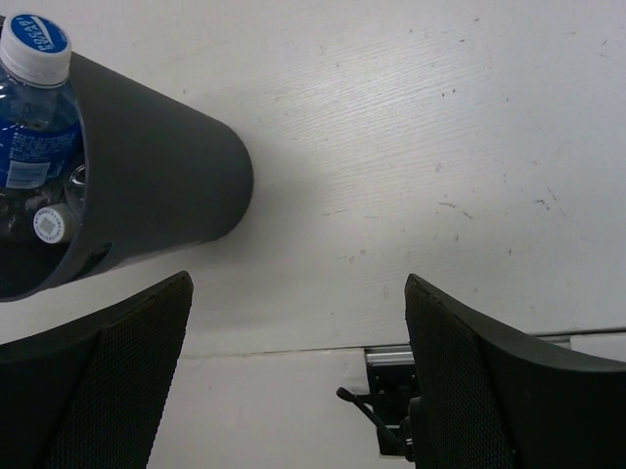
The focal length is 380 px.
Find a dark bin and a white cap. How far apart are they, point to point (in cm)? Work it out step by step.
Dark bin: at (168, 186), depth ≈ 30.5 cm
White cap: at (55, 224), depth ≈ 30.0 cm
Offset in the image plane ≈ 9.4 cm
Depth offset = 30.5 − 30.0 = 0.5 cm
Straight-line distance = √(offset in the image plane² + depth offset²) = √(9.4² + 0.5²) = 9.4 cm
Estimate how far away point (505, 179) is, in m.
0.37
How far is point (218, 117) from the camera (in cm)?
46.9
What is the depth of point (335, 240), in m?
0.44
